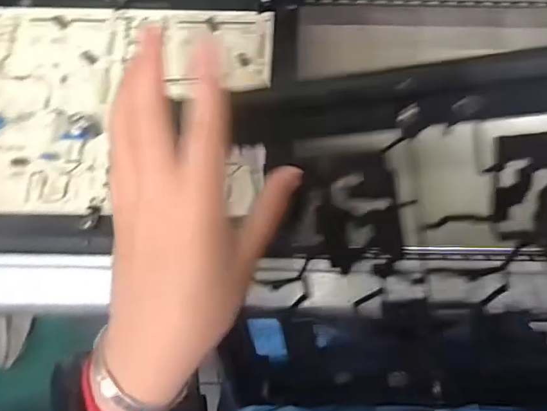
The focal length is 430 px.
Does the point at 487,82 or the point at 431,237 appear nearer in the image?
the point at 487,82

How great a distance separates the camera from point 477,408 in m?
0.298

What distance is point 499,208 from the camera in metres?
0.259

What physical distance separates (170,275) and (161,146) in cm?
5.8

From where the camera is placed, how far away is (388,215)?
0.283 metres

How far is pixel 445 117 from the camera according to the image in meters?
0.238

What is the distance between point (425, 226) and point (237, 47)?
0.823ft

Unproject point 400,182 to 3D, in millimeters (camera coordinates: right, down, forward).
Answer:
(83, -15, 268)

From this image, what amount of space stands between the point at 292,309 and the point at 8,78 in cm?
34.7

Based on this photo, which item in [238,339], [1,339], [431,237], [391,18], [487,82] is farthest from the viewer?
[1,339]

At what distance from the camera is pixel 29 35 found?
451mm

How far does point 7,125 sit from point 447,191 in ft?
1.305

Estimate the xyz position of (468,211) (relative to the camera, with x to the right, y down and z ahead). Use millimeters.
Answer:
(127, 4, 264)

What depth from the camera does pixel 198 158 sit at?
197 mm

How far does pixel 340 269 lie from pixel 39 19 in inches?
15.17

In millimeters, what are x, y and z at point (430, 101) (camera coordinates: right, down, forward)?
(91, -60, 235)

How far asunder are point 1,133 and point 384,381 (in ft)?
1.334

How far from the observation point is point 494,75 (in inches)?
8.61

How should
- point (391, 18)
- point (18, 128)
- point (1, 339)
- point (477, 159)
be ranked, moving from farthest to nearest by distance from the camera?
point (1, 339) > point (391, 18) > point (18, 128) > point (477, 159)

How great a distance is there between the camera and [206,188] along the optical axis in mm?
199

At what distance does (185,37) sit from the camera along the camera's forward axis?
417 mm

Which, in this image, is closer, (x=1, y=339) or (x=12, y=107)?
(x=12, y=107)
